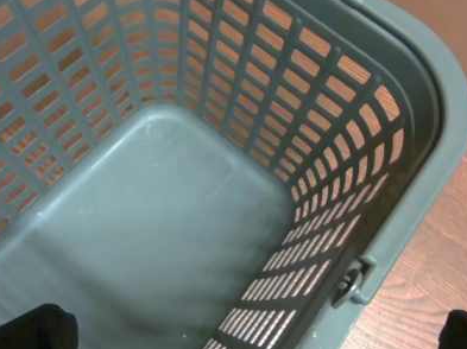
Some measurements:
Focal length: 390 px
How far do I shift left or right to line up with the grey basket located at <395, 118>?
(A) 9.9cm left (B) 9.9cm right
-> (B)
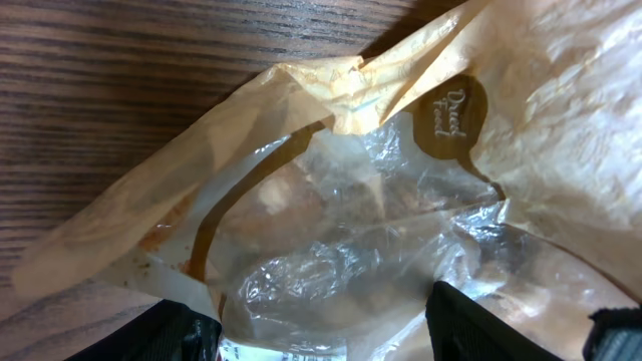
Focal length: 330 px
How far do I shift left or right to line up with the bag located at <402, 191>?
(A) 2.7cm left (B) 2.7cm right
-> (B)
